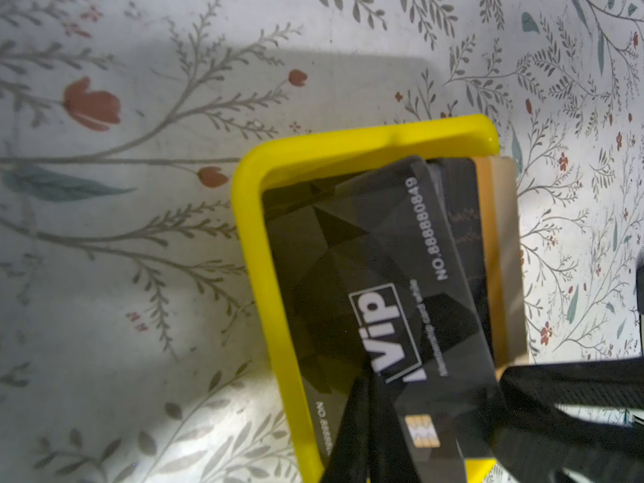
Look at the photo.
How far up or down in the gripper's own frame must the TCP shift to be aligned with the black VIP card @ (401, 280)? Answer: Up: 3.7 centimeters
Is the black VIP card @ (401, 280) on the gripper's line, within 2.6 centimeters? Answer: Nope
